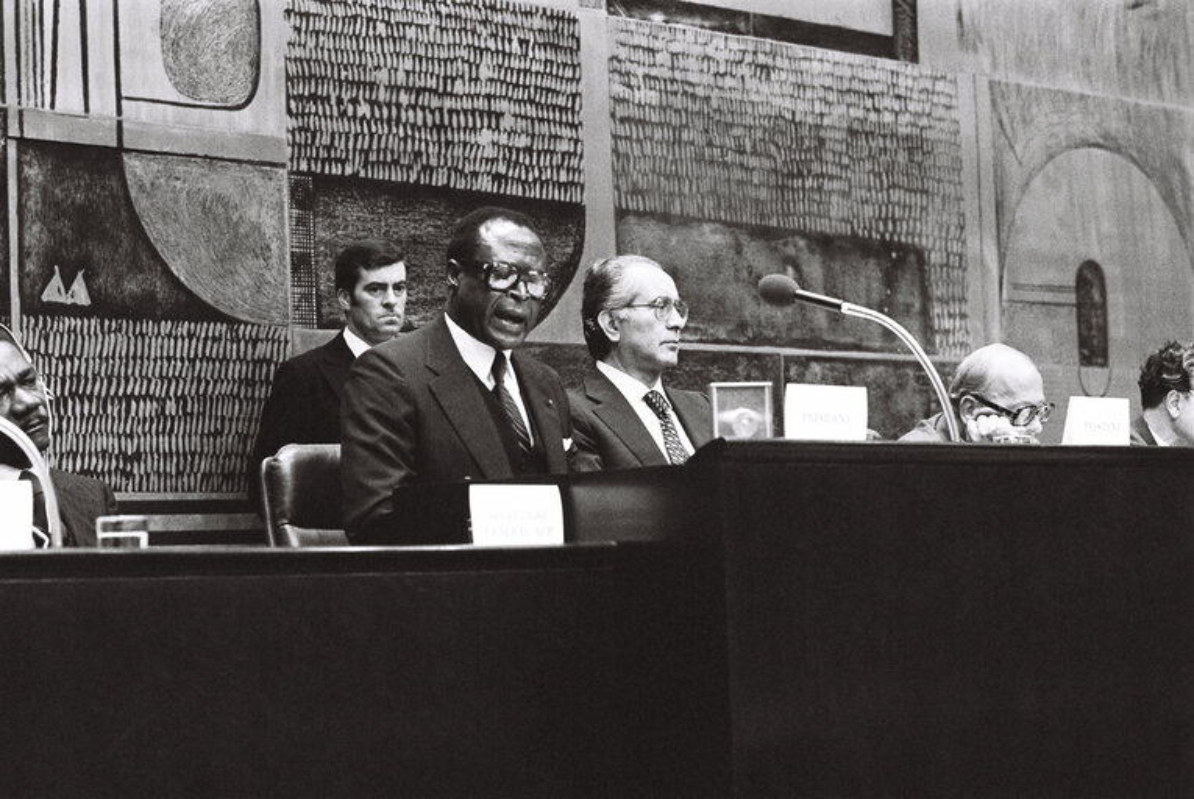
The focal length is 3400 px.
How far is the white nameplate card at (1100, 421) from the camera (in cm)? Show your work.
Edge pixels: (1064, 421), (1130, 421)
Actual size ≈ 12.3 cm
Size in pixels = 1130 - 1064 = 66 px
Depth = focal length · actual size / size in pixels = 3400 · 12.3 / 66 = 633.6 cm
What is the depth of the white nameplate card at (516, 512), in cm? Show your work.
Edge pixels: (468, 518), (564, 518)
Actual size ≈ 14.3 cm
Size in pixels = 564 - 468 = 96 px
Depth = focal length · actual size / size in pixels = 3400 · 14.3 / 96 = 506.5 cm
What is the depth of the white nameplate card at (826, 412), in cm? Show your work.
Edge pixels: (782, 412), (868, 412)
Actual size ≈ 13.1 cm
Size in pixels = 868 - 782 = 86 px
Depth = focal length · actual size / size in pixels = 3400 · 13.1 / 86 = 517.9 cm
